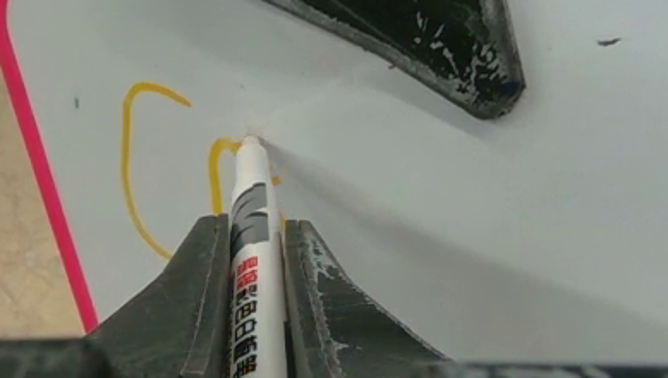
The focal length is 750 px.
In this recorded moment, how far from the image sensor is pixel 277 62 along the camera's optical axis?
18.3 centimetres

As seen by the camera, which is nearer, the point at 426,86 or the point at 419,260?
the point at 426,86

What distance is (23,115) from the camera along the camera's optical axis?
0.712 ft

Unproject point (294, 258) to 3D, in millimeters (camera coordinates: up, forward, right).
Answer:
(-11, 122, -7)

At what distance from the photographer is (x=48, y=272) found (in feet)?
1.474

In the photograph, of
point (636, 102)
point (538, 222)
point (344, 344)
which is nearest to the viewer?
point (344, 344)

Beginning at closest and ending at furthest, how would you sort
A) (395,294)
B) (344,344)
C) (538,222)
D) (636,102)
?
1. (344,344)
2. (636,102)
3. (538,222)
4. (395,294)

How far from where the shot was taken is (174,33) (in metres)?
0.188

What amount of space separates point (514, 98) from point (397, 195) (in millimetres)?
41

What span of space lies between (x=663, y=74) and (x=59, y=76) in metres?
0.155

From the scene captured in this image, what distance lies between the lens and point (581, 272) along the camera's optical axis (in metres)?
0.183

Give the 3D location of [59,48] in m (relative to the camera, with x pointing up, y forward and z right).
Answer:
(0.039, 0.202, -0.078)

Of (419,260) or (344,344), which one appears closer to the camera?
(344,344)

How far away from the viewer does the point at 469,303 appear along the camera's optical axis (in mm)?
197

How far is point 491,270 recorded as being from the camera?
191 mm

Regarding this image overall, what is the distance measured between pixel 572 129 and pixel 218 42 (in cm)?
8.7

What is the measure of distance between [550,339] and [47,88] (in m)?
0.153

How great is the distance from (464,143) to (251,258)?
71 mm

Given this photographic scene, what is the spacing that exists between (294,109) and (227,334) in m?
0.090

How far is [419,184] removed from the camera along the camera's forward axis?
186 millimetres

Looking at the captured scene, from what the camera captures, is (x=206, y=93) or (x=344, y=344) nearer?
(x=344, y=344)

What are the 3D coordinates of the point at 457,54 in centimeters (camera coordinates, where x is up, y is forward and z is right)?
(2.9, 15.8, 2.6)

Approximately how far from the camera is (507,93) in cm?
16.1
